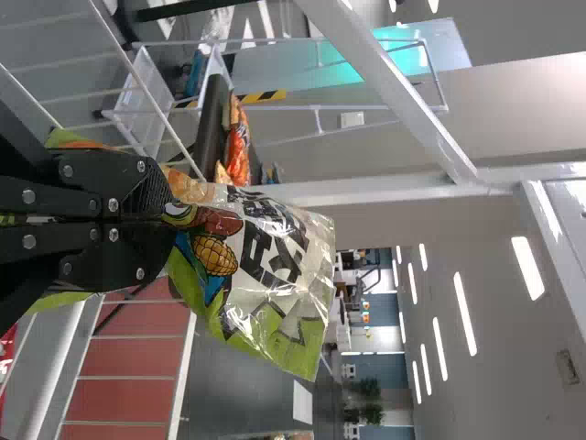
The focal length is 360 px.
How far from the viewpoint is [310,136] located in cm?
170.9

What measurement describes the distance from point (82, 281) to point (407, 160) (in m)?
1.623

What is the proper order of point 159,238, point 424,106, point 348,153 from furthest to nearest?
point 348,153
point 424,106
point 159,238

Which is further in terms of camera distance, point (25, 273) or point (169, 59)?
point (169, 59)

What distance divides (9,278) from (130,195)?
49 mm

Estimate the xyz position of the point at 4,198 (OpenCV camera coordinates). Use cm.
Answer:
(-7.5, -0.5, 9.1)

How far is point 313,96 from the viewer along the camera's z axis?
200.9 centimetres

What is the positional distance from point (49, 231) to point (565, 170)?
313 millimetres

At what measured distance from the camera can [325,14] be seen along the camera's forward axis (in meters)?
0.168

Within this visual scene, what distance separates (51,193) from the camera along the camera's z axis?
0.104m

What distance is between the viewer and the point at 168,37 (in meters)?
2.333

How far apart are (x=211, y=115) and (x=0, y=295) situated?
1040 millimetres

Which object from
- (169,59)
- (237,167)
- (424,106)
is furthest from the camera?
(169,59)

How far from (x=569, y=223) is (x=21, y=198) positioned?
0.296 m

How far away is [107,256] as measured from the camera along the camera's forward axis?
128 mm

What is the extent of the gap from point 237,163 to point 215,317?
972mm

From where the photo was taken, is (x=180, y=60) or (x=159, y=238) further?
(x=180, y=60)

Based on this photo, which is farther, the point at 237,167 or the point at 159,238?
the point at 237,167

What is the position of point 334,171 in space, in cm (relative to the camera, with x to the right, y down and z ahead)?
(17.4, -21.4, 168.3)

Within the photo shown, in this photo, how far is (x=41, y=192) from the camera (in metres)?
0.101

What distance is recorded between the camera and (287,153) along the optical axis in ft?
5.744

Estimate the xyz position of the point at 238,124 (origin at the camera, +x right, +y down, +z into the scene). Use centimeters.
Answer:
(-18.6, -29.8, 114.6)

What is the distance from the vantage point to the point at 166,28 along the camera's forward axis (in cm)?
230.8
